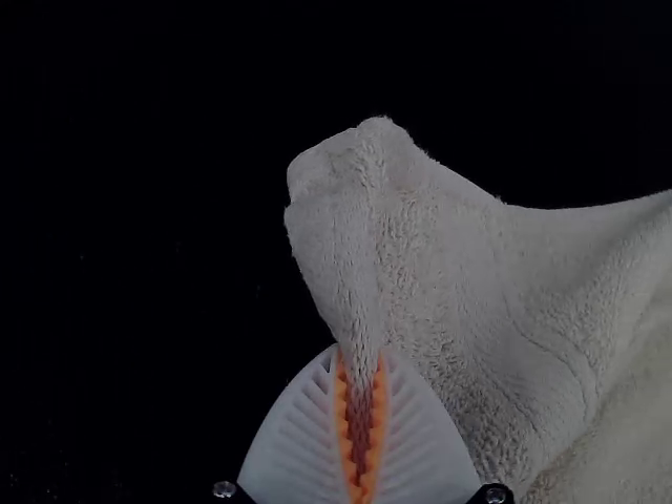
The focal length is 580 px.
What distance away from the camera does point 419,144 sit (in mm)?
197

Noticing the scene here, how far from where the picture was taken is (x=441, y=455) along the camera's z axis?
101 mm

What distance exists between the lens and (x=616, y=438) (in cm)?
14.3

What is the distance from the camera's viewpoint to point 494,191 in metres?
0.195

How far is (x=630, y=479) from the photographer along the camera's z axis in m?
0.138

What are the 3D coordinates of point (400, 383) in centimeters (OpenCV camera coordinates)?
(0.7, 2.5, 11.5)

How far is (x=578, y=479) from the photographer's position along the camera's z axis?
0.450 feet

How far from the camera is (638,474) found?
0.456 feet

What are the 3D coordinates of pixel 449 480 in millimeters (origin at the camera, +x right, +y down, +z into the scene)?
(15, 39, 96)

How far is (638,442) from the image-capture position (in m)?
0.143

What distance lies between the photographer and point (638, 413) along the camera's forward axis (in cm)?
14.7

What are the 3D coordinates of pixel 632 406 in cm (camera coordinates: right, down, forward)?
(7.8, 4.2, 14.8)
